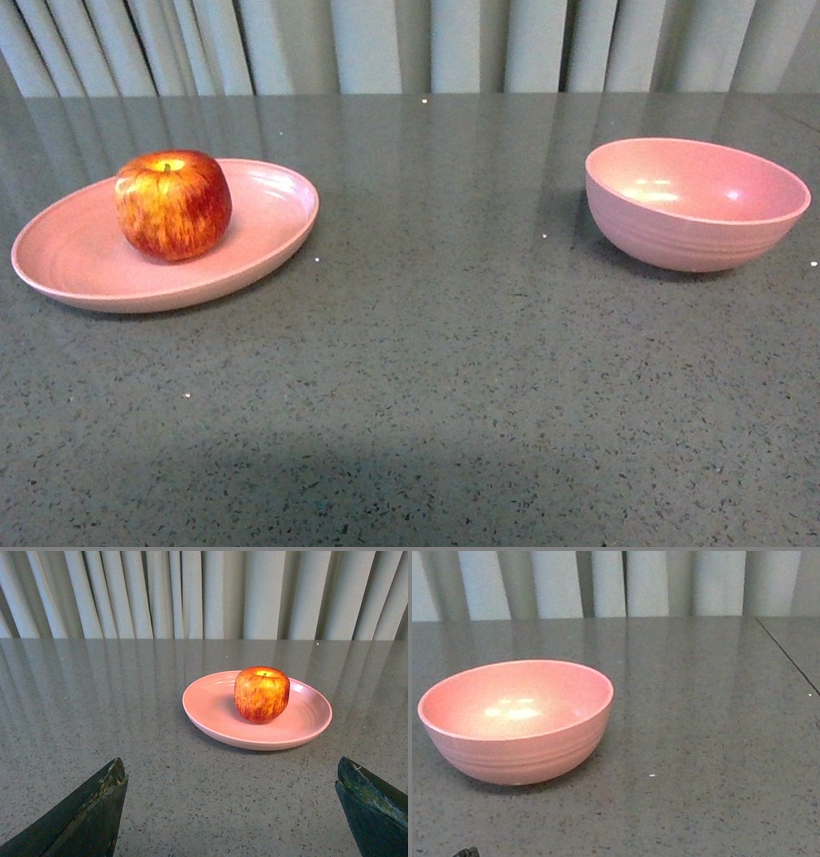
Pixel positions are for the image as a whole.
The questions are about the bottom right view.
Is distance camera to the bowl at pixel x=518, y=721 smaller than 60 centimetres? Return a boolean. True
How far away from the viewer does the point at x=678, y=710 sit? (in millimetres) Depth: 447 millimetres.
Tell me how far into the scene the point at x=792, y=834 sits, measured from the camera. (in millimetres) Maybe 285 millimetres.
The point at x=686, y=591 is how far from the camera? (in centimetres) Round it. Approximately 74 centimetres.
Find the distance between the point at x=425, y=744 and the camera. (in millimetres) It's roughly 400 millimetres from the lens.
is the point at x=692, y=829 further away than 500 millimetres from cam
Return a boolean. False
